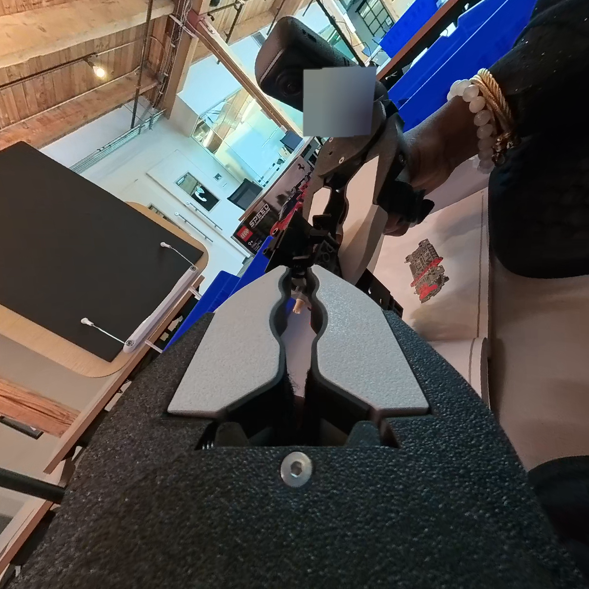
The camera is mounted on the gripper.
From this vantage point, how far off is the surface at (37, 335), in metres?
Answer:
From the viewpoint of this photo, the surface at (37, 335) is 0.453 m away.
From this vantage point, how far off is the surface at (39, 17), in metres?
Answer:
From the viewpoint of this photo, the surface at (39, 17) is 2.561 m away.
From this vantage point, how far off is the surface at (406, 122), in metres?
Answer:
From the viewpoint of this photo, the surface at (406, 122) is 0.354 m away.
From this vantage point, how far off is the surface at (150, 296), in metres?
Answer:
From the viewpoint of this photo, the surface at (150, 296) is 0.537 m away.
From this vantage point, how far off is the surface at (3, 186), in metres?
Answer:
From the viewpoint of this photo, the surface at (3, 186) is 0.514 m away.
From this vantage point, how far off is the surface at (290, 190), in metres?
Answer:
From the viewpoint of this photo, the surface at (290, 190) is 0.663 m away.
